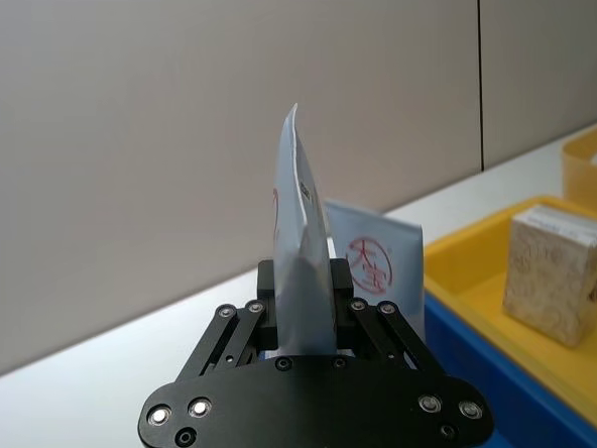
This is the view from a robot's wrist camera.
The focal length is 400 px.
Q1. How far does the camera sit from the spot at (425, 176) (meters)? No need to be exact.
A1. Roughly 0.60 meters from the viewpoint.

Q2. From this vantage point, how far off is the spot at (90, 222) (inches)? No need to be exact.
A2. The spot at (90, 222) sits about 16 inches away.

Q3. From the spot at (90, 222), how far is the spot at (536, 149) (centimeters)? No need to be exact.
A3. Estimated: 70 centimeters.

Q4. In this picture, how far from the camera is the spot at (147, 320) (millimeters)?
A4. The depth is 449 millimeters.

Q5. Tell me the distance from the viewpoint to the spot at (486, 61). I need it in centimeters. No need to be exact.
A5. About 56 centimeters.

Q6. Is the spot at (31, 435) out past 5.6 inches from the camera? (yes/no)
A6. yes

